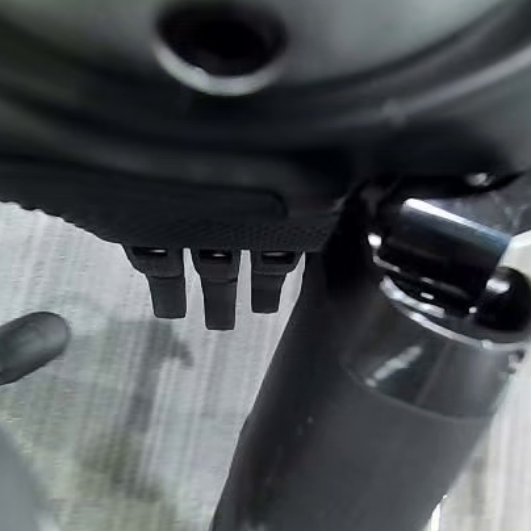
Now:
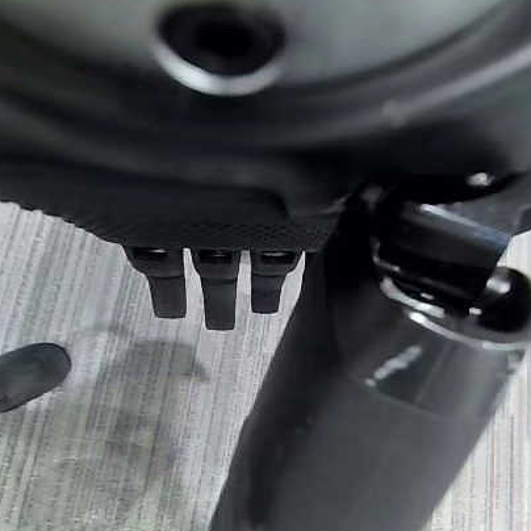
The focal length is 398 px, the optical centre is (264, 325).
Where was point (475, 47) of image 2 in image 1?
on the gripper
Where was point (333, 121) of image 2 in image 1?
on the gripper
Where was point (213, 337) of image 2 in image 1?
hidden
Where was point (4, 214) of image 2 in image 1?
hidden
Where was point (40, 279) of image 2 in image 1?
hidden
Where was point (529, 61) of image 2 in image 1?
on the gripper
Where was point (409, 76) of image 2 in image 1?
on the gripper
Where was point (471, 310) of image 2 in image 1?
on the gripper
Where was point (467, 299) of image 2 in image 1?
on the gripper
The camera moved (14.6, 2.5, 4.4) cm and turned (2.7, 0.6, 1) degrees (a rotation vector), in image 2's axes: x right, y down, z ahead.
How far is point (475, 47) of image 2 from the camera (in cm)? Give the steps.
Same point in image 1: it moves with the camera, so can't triangulate
Estimated depth ≈ 4.3 cm
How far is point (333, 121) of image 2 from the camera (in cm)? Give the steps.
Same point in image 1: it moves with the camera, so can't triangulate
Estimated depth ≈ 5.2 cm
